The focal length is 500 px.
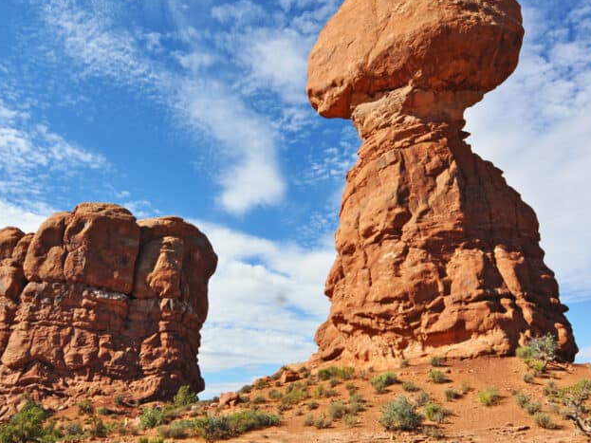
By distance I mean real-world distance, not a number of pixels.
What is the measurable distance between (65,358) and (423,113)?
25.8 meters

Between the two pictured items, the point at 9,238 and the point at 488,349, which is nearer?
the point at 488,349

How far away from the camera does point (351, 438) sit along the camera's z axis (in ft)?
47.7

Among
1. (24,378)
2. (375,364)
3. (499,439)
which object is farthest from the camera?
(24,378)

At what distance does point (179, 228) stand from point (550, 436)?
2917 cm

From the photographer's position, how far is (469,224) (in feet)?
72.2

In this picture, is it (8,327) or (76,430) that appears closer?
(76,430)

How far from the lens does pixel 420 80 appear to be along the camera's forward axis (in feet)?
78.2

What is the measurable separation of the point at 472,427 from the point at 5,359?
28.8 meters

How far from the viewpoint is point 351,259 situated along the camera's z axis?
2476cm

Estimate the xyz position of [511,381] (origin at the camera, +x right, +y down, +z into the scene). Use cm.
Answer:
(743, 551, 1751)

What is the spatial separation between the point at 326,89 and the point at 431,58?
5.87 m

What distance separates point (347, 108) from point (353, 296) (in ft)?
33.2

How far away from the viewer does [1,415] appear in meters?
29.2

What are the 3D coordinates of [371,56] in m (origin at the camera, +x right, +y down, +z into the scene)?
(3.70, -8.07, 24.83)

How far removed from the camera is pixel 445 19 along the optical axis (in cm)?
2304

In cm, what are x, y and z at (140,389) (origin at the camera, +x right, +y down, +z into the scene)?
(-953, 1033, 3069)

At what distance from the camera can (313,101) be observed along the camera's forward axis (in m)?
28.2

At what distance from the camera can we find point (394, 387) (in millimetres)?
18596

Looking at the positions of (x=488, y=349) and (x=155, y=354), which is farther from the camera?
(x=155, y=354)

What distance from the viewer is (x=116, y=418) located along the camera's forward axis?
26349 millimetres

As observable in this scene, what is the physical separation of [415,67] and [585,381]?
1477 cm

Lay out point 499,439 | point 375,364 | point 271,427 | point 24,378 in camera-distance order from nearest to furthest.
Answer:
point 499,439 < point 271,427 < point 375,364 < point 24,378
